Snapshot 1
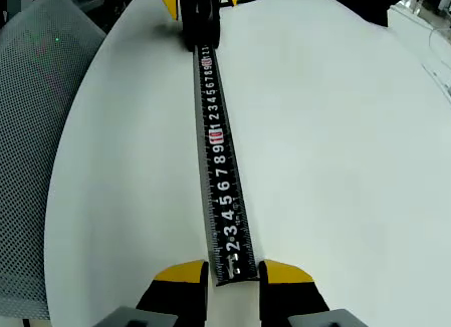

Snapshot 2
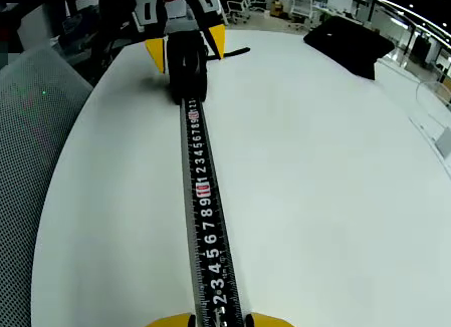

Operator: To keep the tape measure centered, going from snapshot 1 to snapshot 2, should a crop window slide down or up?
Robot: down
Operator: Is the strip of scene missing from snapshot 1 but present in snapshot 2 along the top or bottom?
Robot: top
